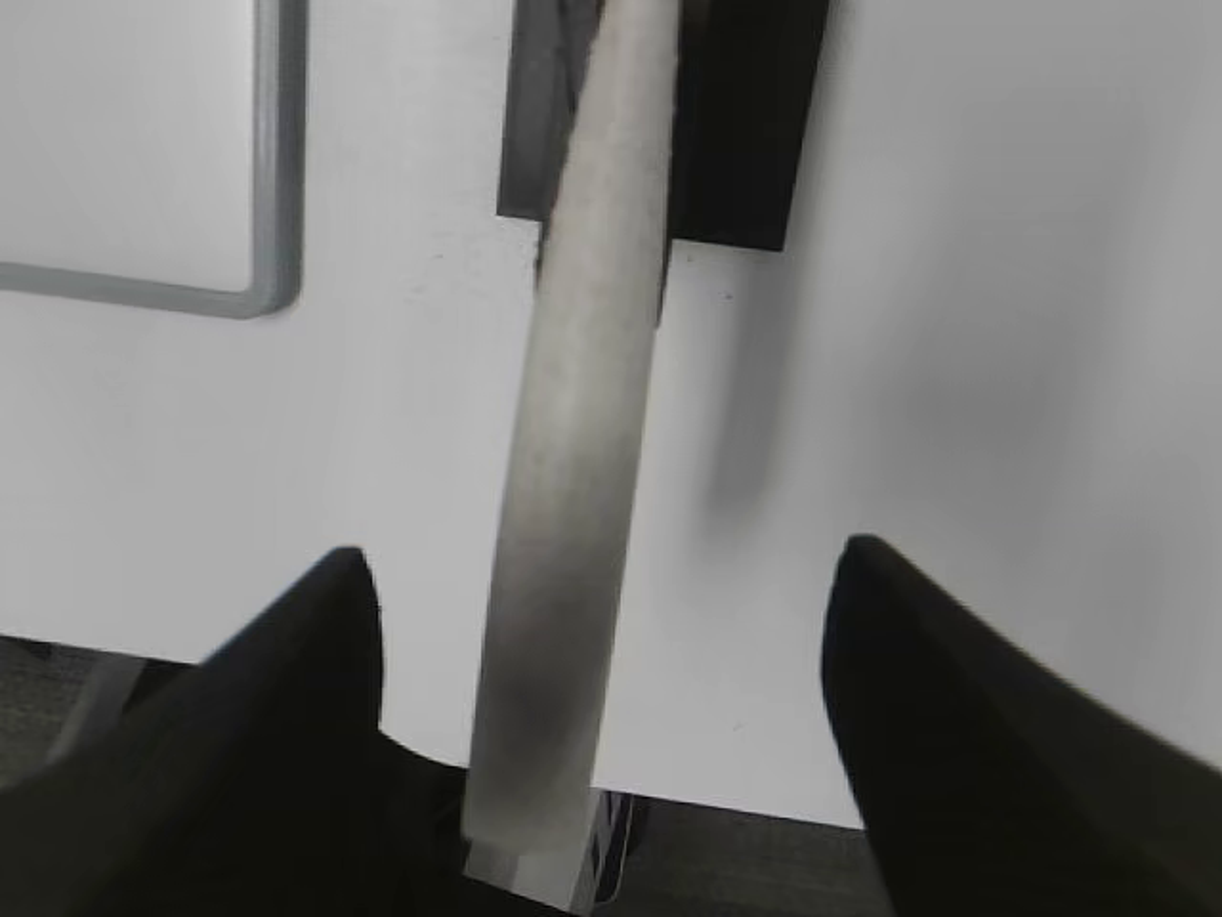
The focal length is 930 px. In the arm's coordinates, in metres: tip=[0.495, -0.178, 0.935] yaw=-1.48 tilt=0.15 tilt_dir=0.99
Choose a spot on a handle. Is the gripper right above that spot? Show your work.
Handle: at (573, 442)
Spot straight below the gripper: (611, 589)
Offset right in the picture ≈ -0.005 m
Offset up in the picture ≈ 0.021 m
Picture right, in the arm's axes = (cos(yaw), sin(yaw)) = (cos(-1.48), sin(-1.48)) = (0.091, -0.996)
Picture up, in the arm's axes = (-sin(yaw), cos(yaw)) = (0.996, 0.091)
Move = offset right × picture right + offset up × picture up = -0.005 × (0.091, -0.996) + 0.021 × (0.996, 0.091) = (0.020, 0.007) m
New position = tip + move = (0.495, -0.178) + (0.020, 0.007) = (0.515, -0.171) m
Distance to move = √(0.020² + 0.007²) = 0.021 m
Lined up (within 0.02 m)? 0.021 ≥ 0.02, so no
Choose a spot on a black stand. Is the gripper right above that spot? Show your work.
Black stand: at (745, 115)
Spot straight below the gripper: (611, 589)
Offset right in the picture ≈ 0.021 m
Offset up in the picture ≈ 0.060 m
Picture right, in the arm's axes = (cos(yaw), sin(yaw)) = (cos(-1.48), sin(-1.48)) = (0.091, -0.996)
Picture up, in the arm's axes = (-sin(yaw), cos(yaw)) = (0.996, 0.091)
Move = offset right × picture right + offset up × picture up = 0.021 × (0.091, -0.996) + 0.060 × (0.996, 0.091) = (0.062, -0.015) m
New position = tip + move = (0.495, -0.178) + (0.062, -0.015) = (0.557, -0.193) m
Distance to move = √(0.062² + (-0.015)²) = 0.064 m
Lined up (within 0.02 m)? 0.064 ≥ 0.02, so no
